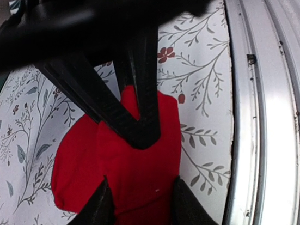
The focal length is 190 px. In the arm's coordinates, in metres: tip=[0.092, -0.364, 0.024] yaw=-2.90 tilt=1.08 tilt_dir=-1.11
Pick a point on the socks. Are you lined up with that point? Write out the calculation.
Socks: at (133, 172)
Where the gripper would land if lowered straight down: (143, 187)
Error right in the image ≈ 0.001 m
Error up in the image ≈ 0.007 m
Image right, in the arm's axes = (cos(yaw), sin(yaw)) = (cos(-2.90), sin(-2.90)) = (-0.971, -0.239)
Image up, in the arm's axes = (-sin(yaw), cos(yaw)) = (0.239, -0.971)
Move = error right × image right + error up × image up = 0.001 × (-0.971, -0.239) + 0.007 × (0.239, -0.971) = (0.001, -0.007) m
Goal = tip + move = (0.092, -0.364) + (0.001, -0.007) = (0.093, -0.371) m
Length of the move = √(0.001² + (-0.007)²) = 0.007 m
Lined up (within 0.02 m)? 0.007 < 0.02, so yes
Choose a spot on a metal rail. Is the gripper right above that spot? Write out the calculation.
Metal rail: at (275, 101)
Where the gripper would land if lowered straight down: (143, 187)
Error right in the image ≈ 0.088 m
Error up in the image ≈ 0.044 m
Image right, in the arm's axes = (cos(yaw), sin(yaw)) = (cos(-2.90), sin(-2.90)) = (-0.971, -0.239)
Image up, in the arm's axes = (-sin(yaw), cos(yaw)) = (0.239, -0.971)
Move = error right × image right + error up × image up = 0.088 × (-0.971, -0.239) + 0.044 × (0.239, -0.971) = (-0.075, -0.064) m
Goal = tip + move = (0.092, -0.364) + (-0.075, -0.064) = (0.017, -0.428) m
Length of the move = √((-0.075)² + (-0.064)²) = 0.099 m
Lined up (within 0.02 m)? 0.099 ≥ 0.02, so no
